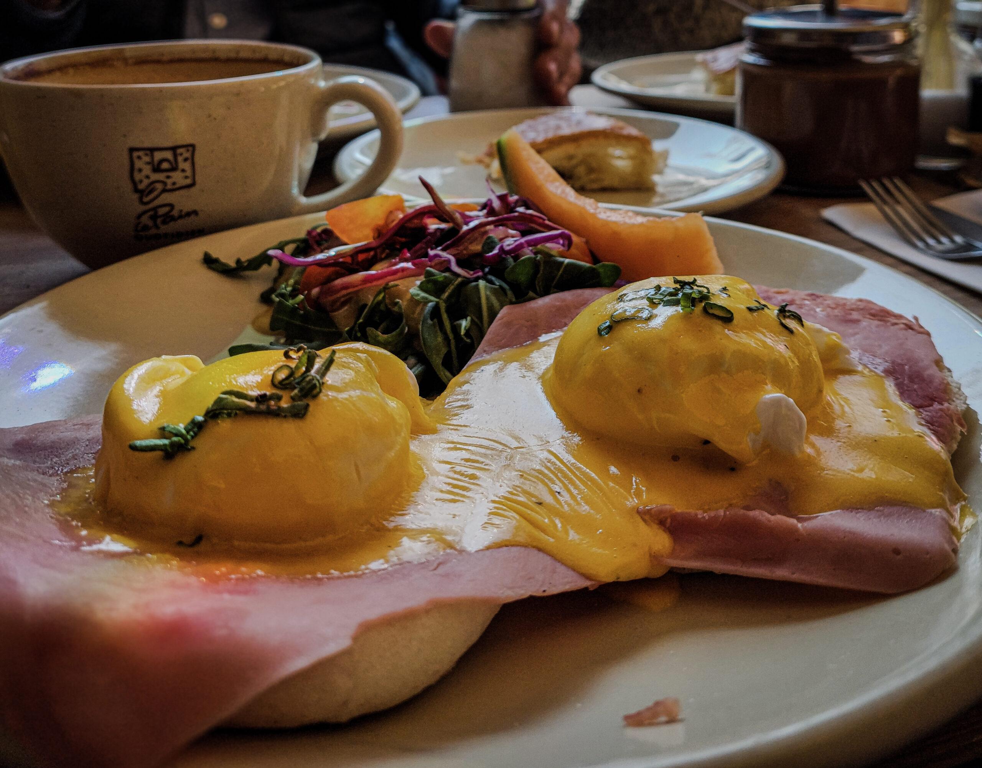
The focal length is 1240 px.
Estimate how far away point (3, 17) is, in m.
0.630
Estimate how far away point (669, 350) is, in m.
0.295
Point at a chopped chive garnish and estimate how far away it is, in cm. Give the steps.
Position in the image: (251, 403)
Edges: (130, 448), (332, 362)
Apparent size = √((332 - 130)² + (448 - 362)²) = 220 px
Physical size ≈ 4.8 cm
Distance = focal length × physical size / apparent size = 1240 × 4.8 / 220 = 27.1 cm
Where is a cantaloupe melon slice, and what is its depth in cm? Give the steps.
Position in the image: (610, 225)
Edges: (498, 158), (718, 274)
Apparent size = √((718 - 498)² + (274 - 158)²) = 249 px
Physical size ≈ 8.1 cm
Distance = focal length × physical size / apparent size = 1240 × 8.1 / 249 = 40.3 cm
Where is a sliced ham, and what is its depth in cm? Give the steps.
Position in the image: (770, 519)
Edges: (499, 319), (954, 539)
Apparent size = √((954 - 499)² + (539 - 319)²) = 505 px
Physical size ≈ 11.4 cm
Distance = focal length × physical size / apparent size = 1240 × 11.4 / 505 = 28.0 cm
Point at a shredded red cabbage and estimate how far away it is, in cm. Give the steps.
Position in the image: (432, 244)
Edges: (276, 259), (565, 230)
Apparent size = √((565 - 276)² + (259 - 230)²) = 290 px
Physical size ≈ 9.6 cm
Distance = focal length × physical size / apparent size = 1240 × 9.6 / 290 = 41.0 cm
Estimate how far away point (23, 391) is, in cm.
32.7
